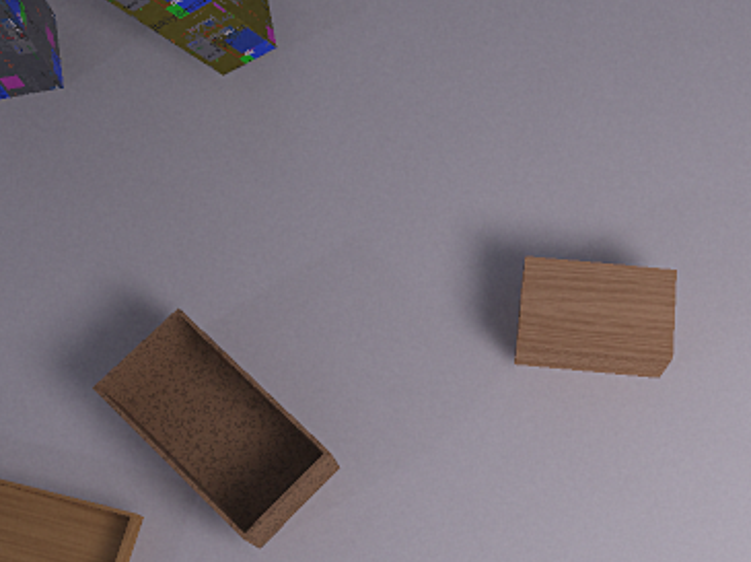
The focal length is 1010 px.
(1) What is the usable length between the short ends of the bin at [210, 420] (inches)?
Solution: 3.6 inches
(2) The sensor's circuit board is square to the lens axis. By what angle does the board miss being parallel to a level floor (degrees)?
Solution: 22 deg
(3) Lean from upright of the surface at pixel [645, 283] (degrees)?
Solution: 90 deg
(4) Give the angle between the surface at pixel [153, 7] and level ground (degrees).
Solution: 90 deg
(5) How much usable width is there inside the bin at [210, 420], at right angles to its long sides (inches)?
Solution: 1.8 inches
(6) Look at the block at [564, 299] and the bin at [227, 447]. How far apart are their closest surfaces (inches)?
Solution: 3.7 inches
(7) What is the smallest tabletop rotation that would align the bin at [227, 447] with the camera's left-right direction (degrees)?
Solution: 45 deg
